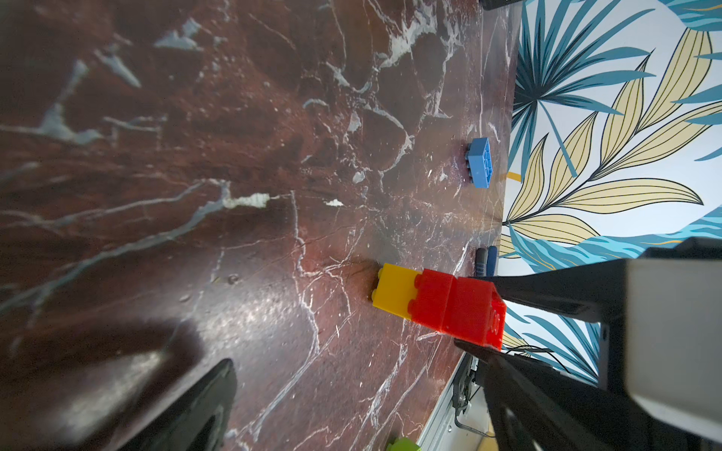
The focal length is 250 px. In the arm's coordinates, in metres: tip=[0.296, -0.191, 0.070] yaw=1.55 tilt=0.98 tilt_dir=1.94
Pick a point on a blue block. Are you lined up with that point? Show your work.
Blue block: pixel (480, 152)
Spot straight below the gripper: (273, 322)
Gap right in the image ≈ 0.303 m
Gap up in the image ≈ 0.102 m
Image right, in the arm's axes = (cos(yaw), sin(yaw)) = (cos(1.55), sin(1.55)) = (0.021, 1.000)
Image up, in the arm's axes = (-sin(yaw), cos(yaw)) = (-1.000, 0.021)
Move = gap right × image right + gap up × image up = 0.303 × (0.021, 1.000) + 0.102 × (-1.000, 0.021) = (-0.096, 0.305) m
New position = tip + move = (0.296, -0.191) + (-0.096, 0.305) = (0.200, 0.114) m
Length of the move = √((-0.096)² + 0.305²) = 0.320 m
Lined up (within 0.02 m)? 0.320 ≥ 0.02, so no
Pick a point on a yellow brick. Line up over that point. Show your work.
Yellow brick: pixel (395, 292)
Spot straight below the gripper: (273, 322)
Gap right in the image ≈ 0.079 m
Gap up in the image ≈ -0.005 m, after correcting for the viewing angle (in raw pixels, the point is above the landing spot)
Image right, in the arm's axes = (cos(yaw), sin(yaw)) = (cos(1.55), sin(1.55)) = (0.021, 1.000)
Image up, in the arm's axes = (-sin(yaw), cos(yaw)) = (-1.000, 0.021)
Move = gap right × image right + gap up × image up = 0.079 × (0.021, 1.000) + (-0.005) × (-1.000, 0.021) = (0.007, 0.079) m
New position = tip + move = (0.296, -0.191) + (0.007, 0.079) = (0.303, -0.112) m
Length of the move = √(0.007² + 0.079²) = 0.079 m
Already lined up (within 0.02 m)? 0.079 ≥ 0.02, so no
